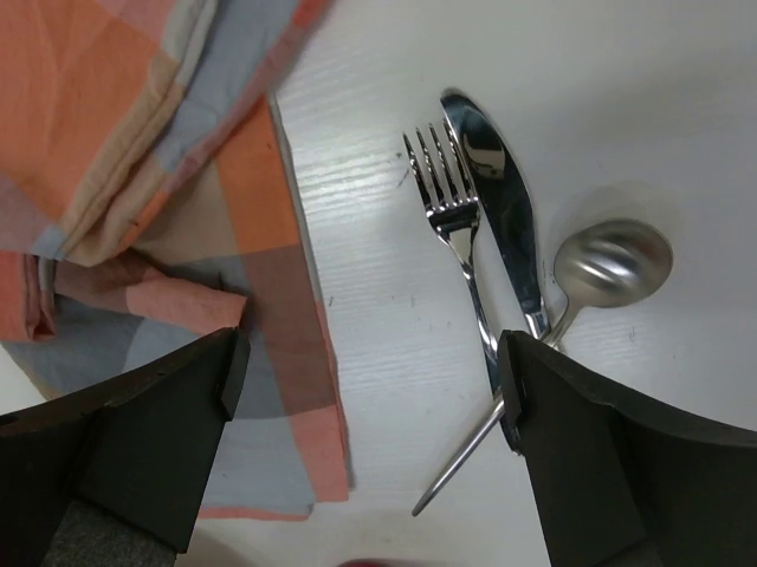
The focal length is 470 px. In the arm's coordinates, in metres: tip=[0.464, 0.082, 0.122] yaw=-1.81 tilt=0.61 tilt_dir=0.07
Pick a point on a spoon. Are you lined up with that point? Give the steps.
Spoon: at (613, 262)
Going straight down, the gripper lands at: (420, 260)
Error right in the image ≈ 0.090 m
Error up in the image ≈ 0.008 m
Image right, in the arm's axes = (cos(yaw), sin(yaw)) = (cos(-1.81), sin(-1.81)) = (-0.237, -0.972)
Image up, in the arm's axes = (-sin(yaw), cos(yaw)) = (0.972, -0.237)
Move = error right × image right + error up × image up = 0.090 × (-0.237, -0.972) + 0.008 × (0.972, -0.237) = (-0.014, -0.089) m
New position = tip + move = (0.464, 0.082) + (-0.014, -0.089) = (0.450, -0.007) m
Length of the move = √((-0.014)² + (-0.089)²) = 0.090 m
Lined up (within 0.02 m)? 0.090 ≥ 0.02, so no
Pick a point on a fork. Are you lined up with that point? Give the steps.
Fork: at (453, 217)
Going straight down, the gripper lands at: (420, 260)
Error right in the image ≈ 0.016 m
Error up in the image ≈ 0.023 m
Image right, in the arm's axes = (cos(yaw), sin(yaw)) = (cos(-1.81), sin(-1.81)) = (-0.237, -0.972)
Image up, in the arm's axes = (-sin(yaw), cos(yaw)) = (0.972, -0.237)
Move = error right × image right + error up × image up = 0.016 × (-0.237, -0.972) + 0.023 × (0.972, -0.237) = (0.019, -0.021) m
New position = tip + move = (0.464, 0.082) + (0.019, -0.021) = (0.483, 0.061) m
Length of the move = √(0.019² + (-0.021)²) = 0.028 m
Lined up (within 0.02 m)? 0.028 ≥ 0.02, so no
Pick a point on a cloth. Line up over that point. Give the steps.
Cloth: at (182, 260)
Going straight down, the gripper lands at: (420, 260)
Error right in the image ≈ -0.134 m
Error up in the image ≈ -0.004 m
Image right, in the arm's axes = (cos(yaw), sin(yaw)) = (cos(-1.81), sin(-1.81)) = (-0.237, -0.972)
Image up, in the arm's axes = (-sin(yaw), cos(yaw)) = (0.972, -0.237)
Move = error right × image right + error up × image up = -0.134 × (-0.237, -0.972) + (-0.004) × (0.972, -0.237) = (0.028, 0.131) m
New position = tip + move = (0.464, 0.082) + (0.028, 0.131) = (0.492, 0.213) m
Length of the move = √(0.028² + 0.131²) = 0.134 m
Lined up before the move (within 0.02 m)? 0.134 ≥ 0.02, so no
